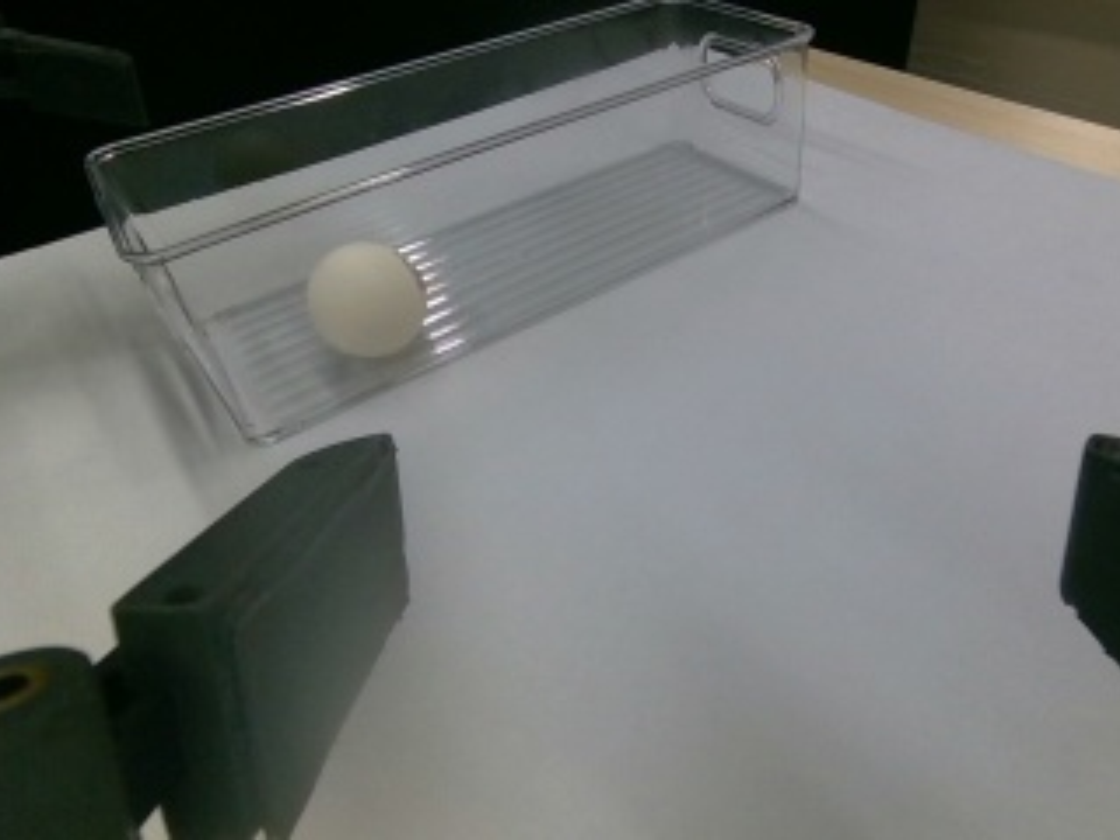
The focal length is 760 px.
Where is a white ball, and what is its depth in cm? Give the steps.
Location: (369, 299)
Edge pixels: (309, 299), (425, 299)
Apparent size = 425 - 309 = 116 px
Physical size ≈ 3.7 cm
Depth = focal length * physical size / apparent size = 760 * 3.7 / 116 = 24.2 cm
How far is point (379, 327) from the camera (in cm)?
26.0
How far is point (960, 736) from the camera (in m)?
0.162
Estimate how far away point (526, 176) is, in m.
0.256
